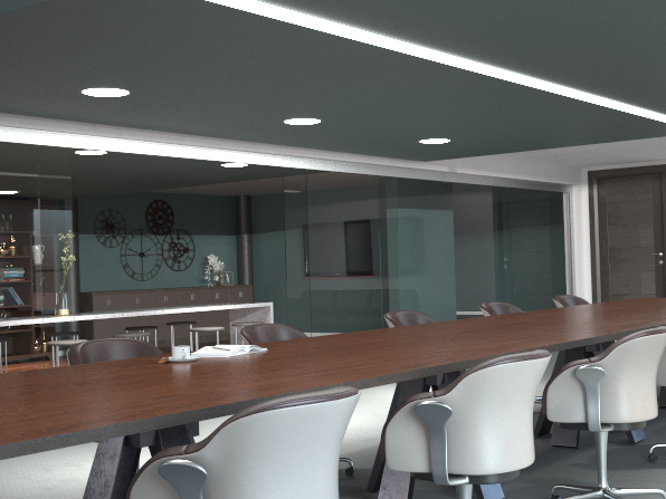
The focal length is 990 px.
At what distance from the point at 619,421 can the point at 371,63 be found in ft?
6.97

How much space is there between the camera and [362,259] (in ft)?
29.3

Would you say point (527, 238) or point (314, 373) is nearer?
point (314, 373)

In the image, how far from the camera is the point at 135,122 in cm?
661

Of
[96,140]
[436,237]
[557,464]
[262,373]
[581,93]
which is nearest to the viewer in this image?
[262,373]

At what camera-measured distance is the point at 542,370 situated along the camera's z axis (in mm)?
3028

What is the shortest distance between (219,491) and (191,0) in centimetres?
207

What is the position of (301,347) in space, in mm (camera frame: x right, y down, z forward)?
(-132, 415, 4211)

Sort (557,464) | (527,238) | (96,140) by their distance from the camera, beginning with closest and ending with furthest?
(557,464) < (96,140) < (527,238)

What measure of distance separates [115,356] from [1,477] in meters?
1.44

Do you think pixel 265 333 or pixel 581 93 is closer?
pixel 265 333

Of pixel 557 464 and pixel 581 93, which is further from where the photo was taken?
pixel 581 93

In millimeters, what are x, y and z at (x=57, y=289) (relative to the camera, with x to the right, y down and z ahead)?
(-1757, 259, 6533)

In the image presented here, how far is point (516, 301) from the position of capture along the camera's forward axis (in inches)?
435

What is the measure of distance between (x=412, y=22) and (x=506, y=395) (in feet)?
5.79

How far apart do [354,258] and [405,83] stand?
11.8 ft

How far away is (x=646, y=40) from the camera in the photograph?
4.43 metres

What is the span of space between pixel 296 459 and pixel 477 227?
8.42 m

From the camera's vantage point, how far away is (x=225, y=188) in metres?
14.3

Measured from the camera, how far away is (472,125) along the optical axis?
709 cm

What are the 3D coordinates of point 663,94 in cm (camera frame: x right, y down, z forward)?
(201, -95, 590)

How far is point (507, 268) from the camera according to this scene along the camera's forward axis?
430 inches

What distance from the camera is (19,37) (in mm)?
4215
